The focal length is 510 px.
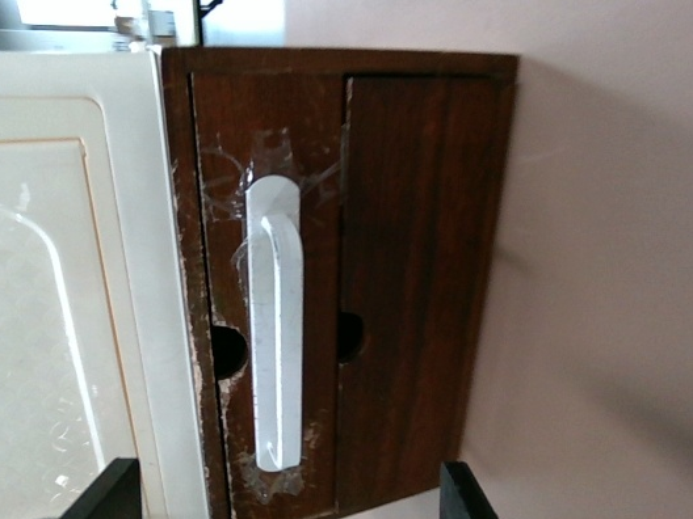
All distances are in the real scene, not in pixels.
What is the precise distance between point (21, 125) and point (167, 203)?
0.075 metres

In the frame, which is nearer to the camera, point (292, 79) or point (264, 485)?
point (292, 79)

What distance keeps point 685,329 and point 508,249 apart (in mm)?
123

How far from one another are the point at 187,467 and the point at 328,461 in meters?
0.104

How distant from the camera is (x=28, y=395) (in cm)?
28.2

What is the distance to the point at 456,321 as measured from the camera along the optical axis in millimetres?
373

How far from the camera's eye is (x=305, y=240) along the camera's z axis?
0.302 metres

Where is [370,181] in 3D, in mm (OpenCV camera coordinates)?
(14, -46, 303)

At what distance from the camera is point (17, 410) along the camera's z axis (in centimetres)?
28.3

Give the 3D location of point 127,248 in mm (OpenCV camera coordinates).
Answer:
(-119, -6, 273)

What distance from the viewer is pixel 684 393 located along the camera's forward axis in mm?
244

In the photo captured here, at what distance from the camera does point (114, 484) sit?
0.122 meters

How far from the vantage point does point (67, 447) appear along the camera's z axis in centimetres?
30.2

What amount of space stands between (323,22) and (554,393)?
0.474 meters

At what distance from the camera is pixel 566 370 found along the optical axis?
311 millimetres

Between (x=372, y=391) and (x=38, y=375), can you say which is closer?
(x=38, y=375)

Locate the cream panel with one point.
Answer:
(25,313)

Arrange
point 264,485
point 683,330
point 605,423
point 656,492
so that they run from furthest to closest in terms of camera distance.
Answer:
1. point 264,485
2. point 605,423
3. point 656,492
4. point 683,330
